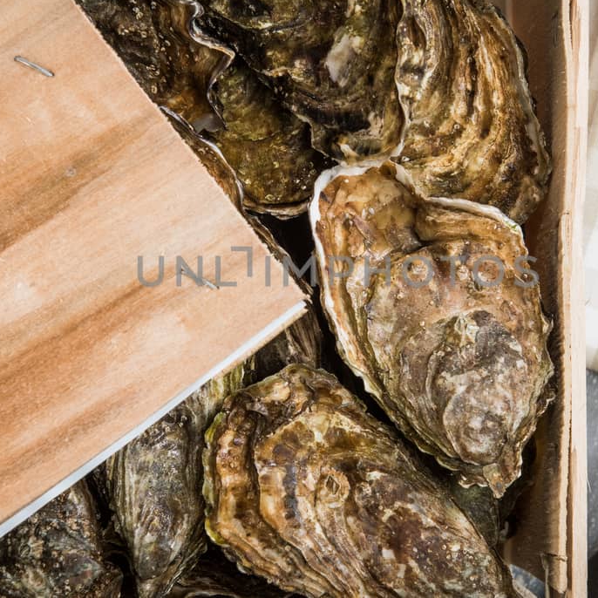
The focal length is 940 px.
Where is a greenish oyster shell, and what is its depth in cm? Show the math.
Position in the image: (436, 316)
Opposite edges: (352, 168), (519, 472)
Size in the image = √((519 − 352)² + (472 − 168)²) = 347 px
Physical size ≈ 9.5 cm
Distance = focal length × physical size / size in the image = 940 × 9.5 / 347 = 25.7 cm
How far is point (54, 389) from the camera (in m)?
0.19
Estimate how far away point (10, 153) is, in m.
0.19
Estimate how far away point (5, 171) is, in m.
0.19
